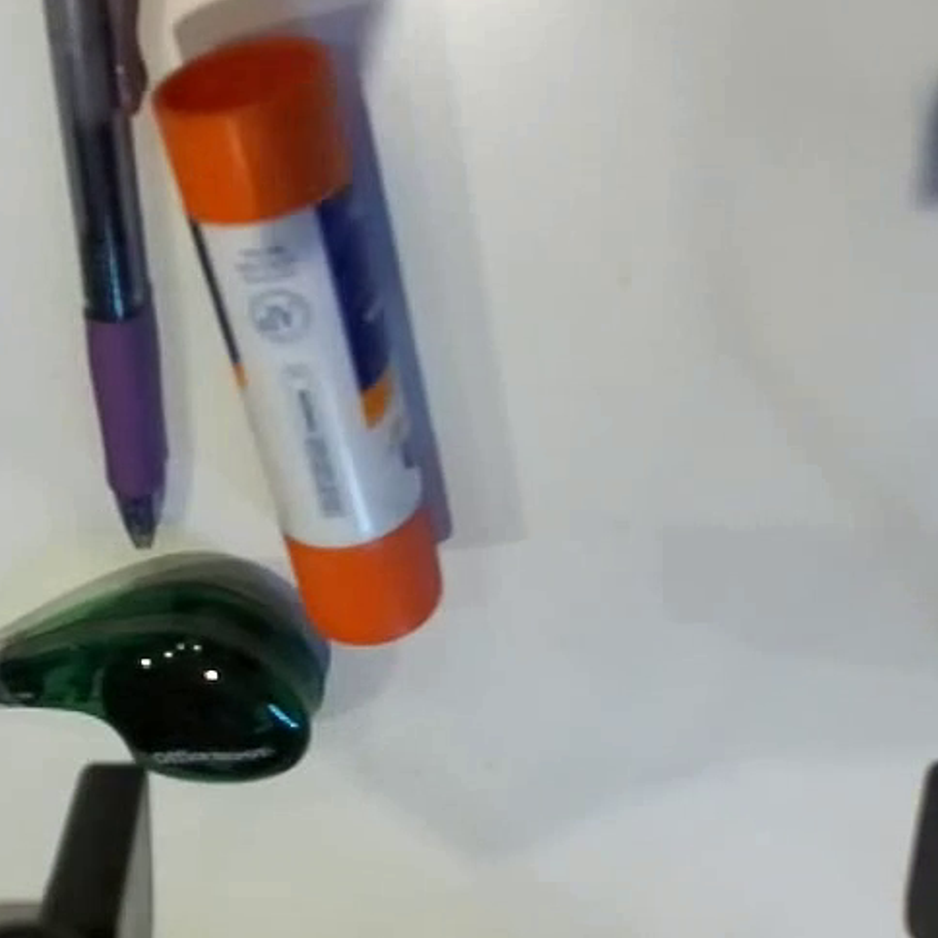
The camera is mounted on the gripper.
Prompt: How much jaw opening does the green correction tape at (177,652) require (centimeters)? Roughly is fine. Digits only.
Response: 4

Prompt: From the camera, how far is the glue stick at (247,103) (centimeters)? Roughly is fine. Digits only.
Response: 20

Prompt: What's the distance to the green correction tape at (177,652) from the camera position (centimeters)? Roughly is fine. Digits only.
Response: 29

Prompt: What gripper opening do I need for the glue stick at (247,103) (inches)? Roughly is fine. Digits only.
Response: 1

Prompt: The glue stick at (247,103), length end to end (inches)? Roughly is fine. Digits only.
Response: 4

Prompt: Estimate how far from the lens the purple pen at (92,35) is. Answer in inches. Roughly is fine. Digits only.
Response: 9

